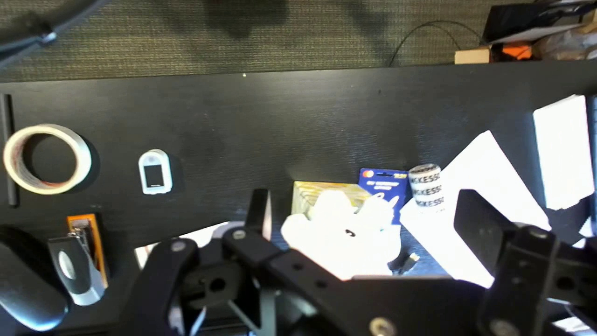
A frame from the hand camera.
Can you tell how far point x=204, y=38 is from the camera, in cm? Leave out the unit.
115.2
How much distance separates the camera from point x=204, y=90, in cm? Leave out the unit.
50.5
What's the depth of point x=152, y=294 in this frame, in cm? Leave out the unit.
8.7
How far does point x=99, y=42 lie from the point of view of this shot, in cm? Leave out the unit.
109.1
From where the camera stands, is point x=209, y=213 or point x=538, y=156 closer?
point x=209, y=213
camera to point x=232, y=91 distance pls
In cm, please. Leave out the unit.
51.4
how far between point x=152, y=294 and point x=99, y=42
In cm, please. Leave out the unit.
125.0
Taking depth into account, what's the distance between point x=538, y=156 and point x=204, y=38, in cm? Leave out the unit.
101.3
